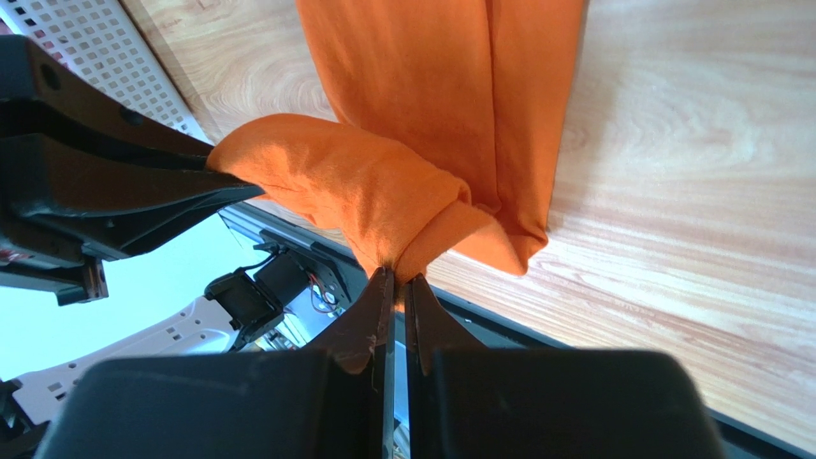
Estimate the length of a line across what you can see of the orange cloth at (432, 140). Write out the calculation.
Physical size ≈ 15.0 cm
Edges: (223, 140), (559, 140)
Apparent size = 559 - 223 = 336 px
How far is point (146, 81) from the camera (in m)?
0.47
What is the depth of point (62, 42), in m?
0.40
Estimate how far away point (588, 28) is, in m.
0.15
